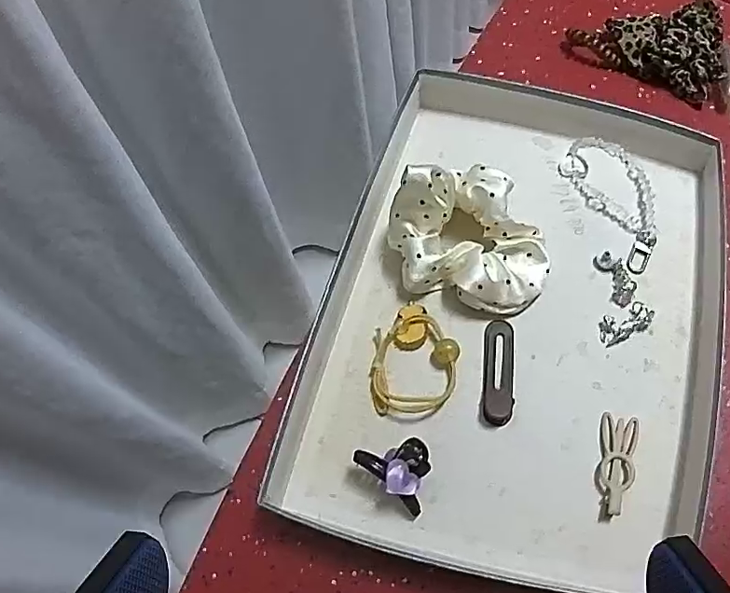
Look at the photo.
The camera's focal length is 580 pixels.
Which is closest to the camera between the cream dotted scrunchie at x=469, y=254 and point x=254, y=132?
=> The cream dotted scrunchie at x=469, y=254 is nearer.
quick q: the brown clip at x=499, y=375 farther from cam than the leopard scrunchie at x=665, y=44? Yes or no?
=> no
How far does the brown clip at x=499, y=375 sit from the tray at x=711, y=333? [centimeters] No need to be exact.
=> Close to 12 cm.
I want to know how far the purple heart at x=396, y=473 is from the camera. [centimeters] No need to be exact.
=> About 26 cm.
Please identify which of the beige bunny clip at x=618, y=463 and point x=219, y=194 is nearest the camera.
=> The beige bunny clip at x=618, y=463 sits closer.
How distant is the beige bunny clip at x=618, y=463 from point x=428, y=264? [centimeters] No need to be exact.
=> Around 14 cm.
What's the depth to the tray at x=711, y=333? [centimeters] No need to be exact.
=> Depth: 27 cm.
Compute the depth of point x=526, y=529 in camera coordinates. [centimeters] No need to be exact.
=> Point x=526, y=529 sits about 26 cm away.
